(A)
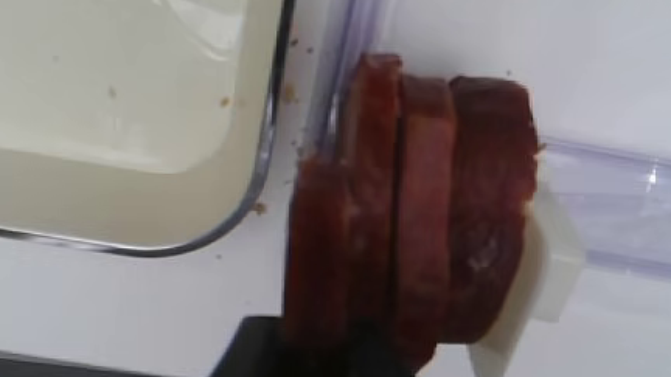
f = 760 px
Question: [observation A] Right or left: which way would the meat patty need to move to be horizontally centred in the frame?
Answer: Left

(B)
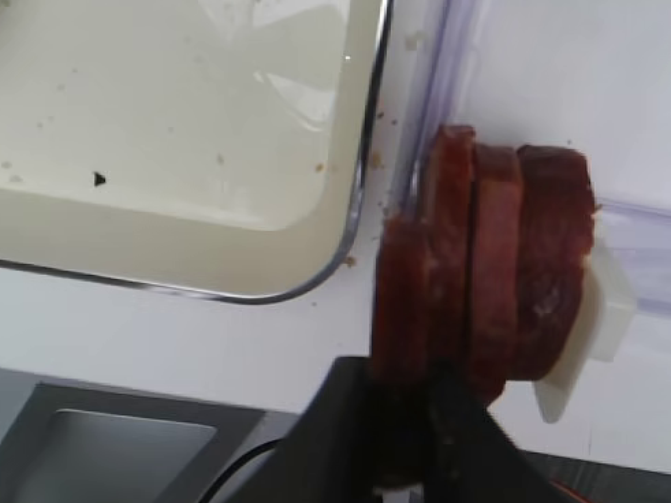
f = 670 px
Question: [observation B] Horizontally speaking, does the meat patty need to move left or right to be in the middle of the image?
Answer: Left

